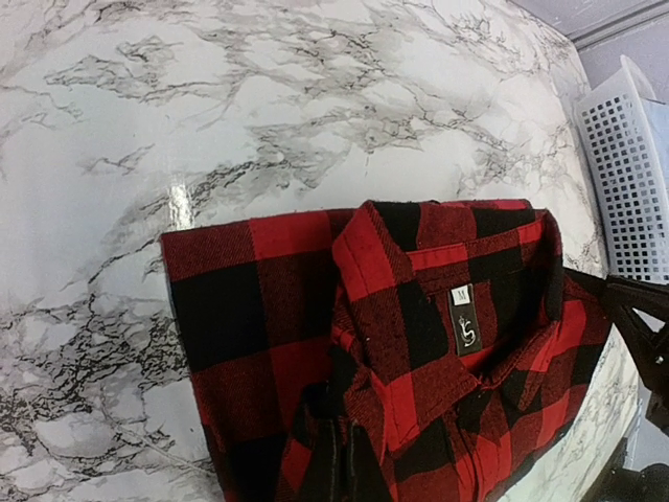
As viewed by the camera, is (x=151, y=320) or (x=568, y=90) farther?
(x=568, y=90)

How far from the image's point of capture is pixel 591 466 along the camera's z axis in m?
0.356

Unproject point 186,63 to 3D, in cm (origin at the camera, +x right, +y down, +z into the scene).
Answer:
(-8.2, -10.3, 15.5)

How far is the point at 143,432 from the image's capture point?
0.433 feet

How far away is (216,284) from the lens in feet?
0.457

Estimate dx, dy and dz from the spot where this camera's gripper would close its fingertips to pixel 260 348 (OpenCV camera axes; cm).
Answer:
(-3.4, -1.5, 4.8)

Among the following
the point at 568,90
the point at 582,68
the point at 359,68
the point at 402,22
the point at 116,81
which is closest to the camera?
the point at 116,81

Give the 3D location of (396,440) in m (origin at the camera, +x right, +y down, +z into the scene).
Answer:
(0.025, 0.082, 0.143)

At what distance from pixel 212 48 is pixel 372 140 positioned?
0.360ft

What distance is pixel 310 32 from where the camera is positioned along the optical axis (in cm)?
19.4

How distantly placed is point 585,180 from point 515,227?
0.298 metres

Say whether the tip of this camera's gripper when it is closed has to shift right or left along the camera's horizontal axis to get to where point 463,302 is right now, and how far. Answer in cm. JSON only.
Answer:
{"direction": "right", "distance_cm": 6.3}

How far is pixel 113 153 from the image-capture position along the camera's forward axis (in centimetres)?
13.6

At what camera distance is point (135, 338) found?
136 millimetres

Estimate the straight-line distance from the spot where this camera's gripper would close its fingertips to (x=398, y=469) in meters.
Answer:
0.076

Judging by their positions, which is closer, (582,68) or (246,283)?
(246,283)

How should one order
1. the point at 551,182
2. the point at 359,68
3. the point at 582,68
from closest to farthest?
the point at 359,68, the point at 551,182, the point at 582,68

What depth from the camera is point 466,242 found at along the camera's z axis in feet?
0.574

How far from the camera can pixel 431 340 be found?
14.2 cm

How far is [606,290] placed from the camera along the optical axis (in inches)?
7.52

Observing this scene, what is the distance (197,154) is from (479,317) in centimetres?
16.8

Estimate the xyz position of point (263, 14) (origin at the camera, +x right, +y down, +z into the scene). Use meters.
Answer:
(-0.048, -0.151, 0.179)

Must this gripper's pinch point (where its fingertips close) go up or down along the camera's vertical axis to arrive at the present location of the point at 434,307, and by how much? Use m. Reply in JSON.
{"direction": "up", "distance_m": 0.032}

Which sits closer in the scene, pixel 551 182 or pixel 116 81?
pixel 116 81

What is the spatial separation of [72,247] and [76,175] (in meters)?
0.033

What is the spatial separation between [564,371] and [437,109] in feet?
0.682

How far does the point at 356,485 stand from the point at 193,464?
0.396ft
